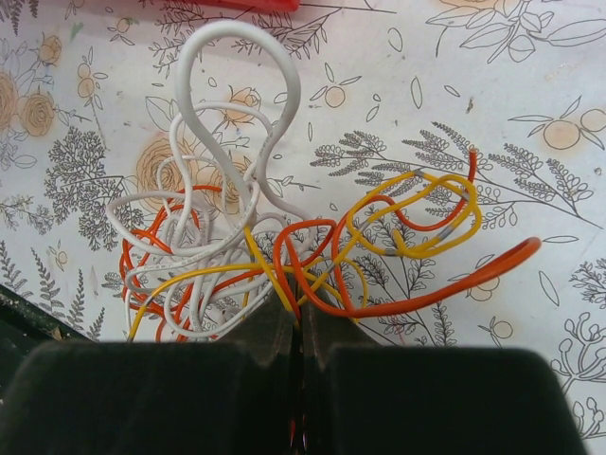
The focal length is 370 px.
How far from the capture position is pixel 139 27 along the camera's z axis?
0.656 ft

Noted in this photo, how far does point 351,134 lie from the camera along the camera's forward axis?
0.162m

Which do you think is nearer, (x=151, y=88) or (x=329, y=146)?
(x=329, y=146)

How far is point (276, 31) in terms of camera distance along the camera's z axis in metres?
0.173

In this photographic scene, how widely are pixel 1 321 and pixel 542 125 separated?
336mm

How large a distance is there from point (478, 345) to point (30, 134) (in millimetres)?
278

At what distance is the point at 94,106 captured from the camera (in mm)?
212

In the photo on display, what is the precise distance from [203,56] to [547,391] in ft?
0.653

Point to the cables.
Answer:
[275,242]

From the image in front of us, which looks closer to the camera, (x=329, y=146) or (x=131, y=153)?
(x=329, y=146)

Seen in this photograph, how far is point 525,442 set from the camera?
0.029 meters

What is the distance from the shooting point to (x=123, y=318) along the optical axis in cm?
20.9

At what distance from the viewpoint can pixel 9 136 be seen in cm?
23.8

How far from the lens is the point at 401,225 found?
156 millimetres

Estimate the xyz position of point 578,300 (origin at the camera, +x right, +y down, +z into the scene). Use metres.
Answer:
(0.101, 0.025, 0.135)

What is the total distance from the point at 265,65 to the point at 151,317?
14.2 centimetres

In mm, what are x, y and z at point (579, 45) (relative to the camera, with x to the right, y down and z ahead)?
(99, -67, 133)

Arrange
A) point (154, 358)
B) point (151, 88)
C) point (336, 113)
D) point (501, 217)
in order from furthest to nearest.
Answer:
1. point (151, 88)
2. point (336, 113)
3. point (501, 217)
4. point (154, 358)
